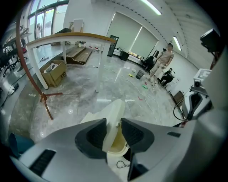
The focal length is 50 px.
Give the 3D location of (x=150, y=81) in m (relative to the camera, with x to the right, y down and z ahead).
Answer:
(1.737, -0.469, 2.222)

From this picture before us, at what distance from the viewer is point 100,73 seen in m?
0.634

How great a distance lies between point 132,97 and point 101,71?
2.695ft

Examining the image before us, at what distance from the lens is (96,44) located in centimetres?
227.9

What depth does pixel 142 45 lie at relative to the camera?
2705 millimetres

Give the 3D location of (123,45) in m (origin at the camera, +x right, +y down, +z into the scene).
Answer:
(0.610, -2.883, 2.704)

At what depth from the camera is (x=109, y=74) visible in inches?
54.59

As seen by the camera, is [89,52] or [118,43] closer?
[89,52]

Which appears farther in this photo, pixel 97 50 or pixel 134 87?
pixel 97 50

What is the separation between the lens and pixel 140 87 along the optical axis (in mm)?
1522

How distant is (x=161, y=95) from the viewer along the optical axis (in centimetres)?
184.2

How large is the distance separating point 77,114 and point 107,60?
2.200 m

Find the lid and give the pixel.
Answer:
(116, 108)

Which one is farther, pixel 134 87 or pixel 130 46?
pixel 130 46

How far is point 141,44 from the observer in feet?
8.811

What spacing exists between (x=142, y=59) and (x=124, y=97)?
4060 millimetres

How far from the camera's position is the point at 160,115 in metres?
1.055

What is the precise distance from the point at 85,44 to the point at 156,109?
408.6 cm
